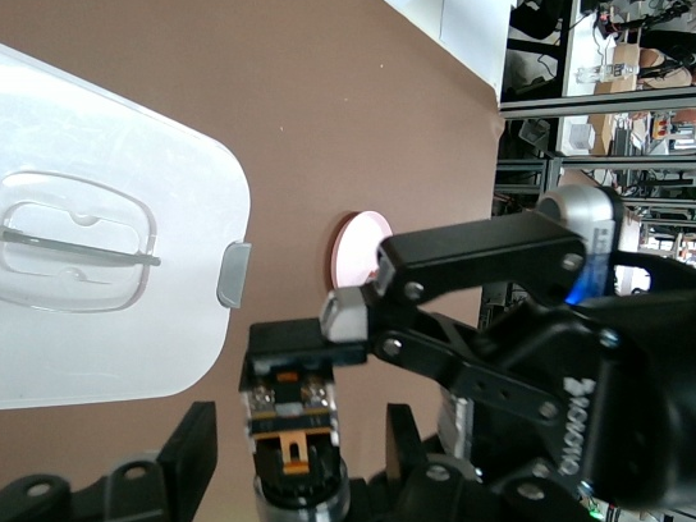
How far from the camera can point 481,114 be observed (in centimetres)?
128.1

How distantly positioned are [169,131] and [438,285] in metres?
0.307

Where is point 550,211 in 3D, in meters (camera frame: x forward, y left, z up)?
(0.307, -0.124, 0.030)

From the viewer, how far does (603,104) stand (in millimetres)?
1233

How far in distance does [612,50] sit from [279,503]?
245.8 centimetres

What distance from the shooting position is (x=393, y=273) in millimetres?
189

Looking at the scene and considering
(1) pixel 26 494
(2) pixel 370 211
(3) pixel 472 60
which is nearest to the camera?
(1) pixel 26 494

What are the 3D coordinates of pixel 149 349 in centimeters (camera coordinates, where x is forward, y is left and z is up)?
(42.3, 17.2, -7.7)

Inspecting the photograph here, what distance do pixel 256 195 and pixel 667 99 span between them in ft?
3.246

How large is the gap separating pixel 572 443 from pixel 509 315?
0.059 metres

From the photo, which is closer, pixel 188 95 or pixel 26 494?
pixel 26 494

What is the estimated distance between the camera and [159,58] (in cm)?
55.1

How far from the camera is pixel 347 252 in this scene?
86.0 cm

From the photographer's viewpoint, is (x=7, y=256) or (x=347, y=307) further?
(x=7, y=256)

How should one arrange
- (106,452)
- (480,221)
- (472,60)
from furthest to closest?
(472,60), (106,452), (480,221)

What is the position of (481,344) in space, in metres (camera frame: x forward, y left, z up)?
(0.215, -0.057, -0.036)

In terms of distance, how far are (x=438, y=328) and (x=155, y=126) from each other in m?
0.306

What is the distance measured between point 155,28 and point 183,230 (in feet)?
0.881

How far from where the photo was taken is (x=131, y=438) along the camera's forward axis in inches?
22.77

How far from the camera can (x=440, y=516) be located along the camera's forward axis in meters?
0.096

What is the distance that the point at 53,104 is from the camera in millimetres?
333

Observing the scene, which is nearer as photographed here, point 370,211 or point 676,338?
point 676,338

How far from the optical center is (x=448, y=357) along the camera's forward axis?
0.637ft
